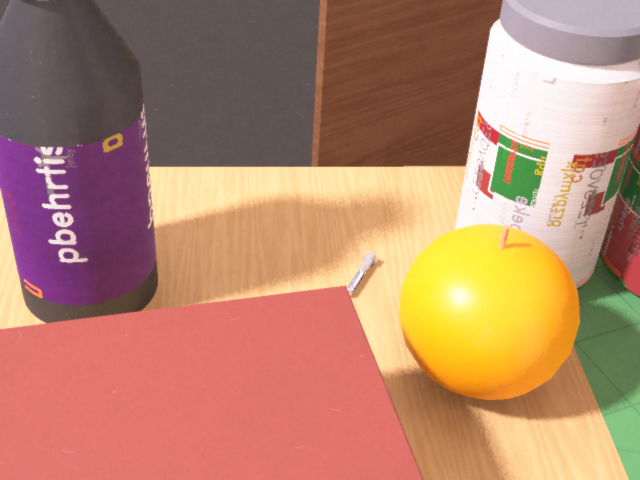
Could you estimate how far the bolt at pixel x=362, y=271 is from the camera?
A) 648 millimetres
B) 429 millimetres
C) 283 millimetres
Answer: B) 429 millimetres
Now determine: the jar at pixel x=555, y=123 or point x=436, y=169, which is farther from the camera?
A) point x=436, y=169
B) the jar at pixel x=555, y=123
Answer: A) point x=436, y=169
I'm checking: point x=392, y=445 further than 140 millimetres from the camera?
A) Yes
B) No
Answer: A) Yes
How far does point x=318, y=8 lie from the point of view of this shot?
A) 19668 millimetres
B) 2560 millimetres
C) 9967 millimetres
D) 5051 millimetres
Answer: B) 2560 millimetres
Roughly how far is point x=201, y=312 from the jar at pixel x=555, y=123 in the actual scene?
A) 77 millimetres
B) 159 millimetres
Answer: B) 159 millimetres
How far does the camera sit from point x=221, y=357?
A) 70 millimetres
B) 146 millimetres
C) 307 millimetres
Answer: C) 307 millimetres
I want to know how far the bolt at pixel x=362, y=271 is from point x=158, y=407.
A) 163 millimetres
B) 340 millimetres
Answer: A) 163 millimetres
